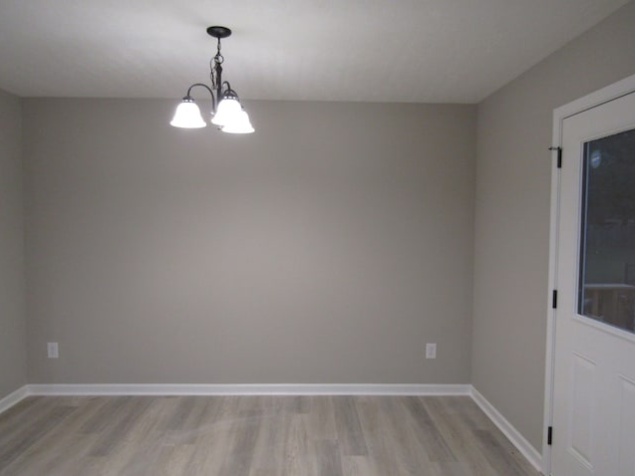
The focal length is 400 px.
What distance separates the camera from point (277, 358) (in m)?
3.51

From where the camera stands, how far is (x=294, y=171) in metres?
3.44

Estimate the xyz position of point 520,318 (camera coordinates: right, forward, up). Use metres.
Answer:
(1.40, 2.75, -0.55)

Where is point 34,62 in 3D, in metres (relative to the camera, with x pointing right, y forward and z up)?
(-1.85, 2.60, 1.15)

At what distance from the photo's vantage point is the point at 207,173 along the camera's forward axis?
342 cm

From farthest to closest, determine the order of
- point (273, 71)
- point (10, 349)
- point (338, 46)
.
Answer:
point (10, 349)
point (273, 71)
point (338, 46)

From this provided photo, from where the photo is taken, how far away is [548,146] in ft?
7.95

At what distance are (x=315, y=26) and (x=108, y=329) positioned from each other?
2.96 metres

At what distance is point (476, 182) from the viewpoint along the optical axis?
3457 mm

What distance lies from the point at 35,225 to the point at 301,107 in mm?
2484

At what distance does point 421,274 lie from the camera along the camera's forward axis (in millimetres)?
3509

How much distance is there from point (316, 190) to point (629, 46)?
7.30ft

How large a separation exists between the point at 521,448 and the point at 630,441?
3.30 feet

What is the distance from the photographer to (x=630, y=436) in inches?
71.1

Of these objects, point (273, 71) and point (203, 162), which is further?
point (203, 162)

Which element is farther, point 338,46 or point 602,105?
point 338,46

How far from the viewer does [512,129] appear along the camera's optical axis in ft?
9.36

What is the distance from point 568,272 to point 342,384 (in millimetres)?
2064

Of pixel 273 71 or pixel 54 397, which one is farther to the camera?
pixel 54 397

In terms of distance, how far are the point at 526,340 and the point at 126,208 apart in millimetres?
3264

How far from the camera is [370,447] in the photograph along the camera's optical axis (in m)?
2.70

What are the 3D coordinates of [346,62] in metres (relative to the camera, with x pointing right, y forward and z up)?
(0.19, 2.57, 1.13)

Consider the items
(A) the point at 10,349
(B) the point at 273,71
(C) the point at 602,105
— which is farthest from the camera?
(A) the point at 10,349
